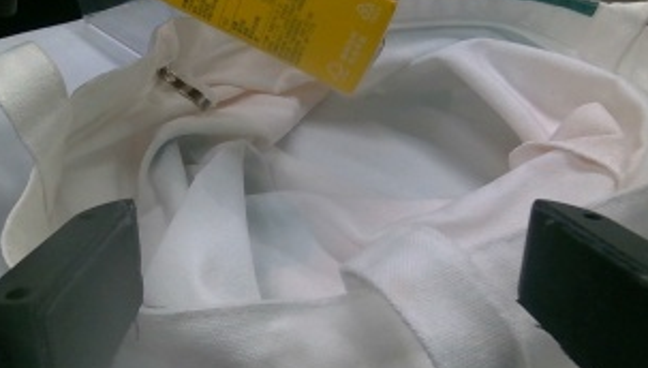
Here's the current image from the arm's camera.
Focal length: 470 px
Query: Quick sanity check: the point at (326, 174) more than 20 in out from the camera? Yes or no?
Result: no
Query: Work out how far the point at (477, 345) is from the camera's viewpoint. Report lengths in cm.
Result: It's 10.1 cm away.
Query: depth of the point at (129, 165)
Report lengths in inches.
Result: That's 9.5 in.
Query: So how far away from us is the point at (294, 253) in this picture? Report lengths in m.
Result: Maybe 0.212 m.
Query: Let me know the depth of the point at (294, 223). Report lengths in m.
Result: About 0.220 m from the camera.
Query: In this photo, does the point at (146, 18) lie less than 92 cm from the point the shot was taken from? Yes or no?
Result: yes
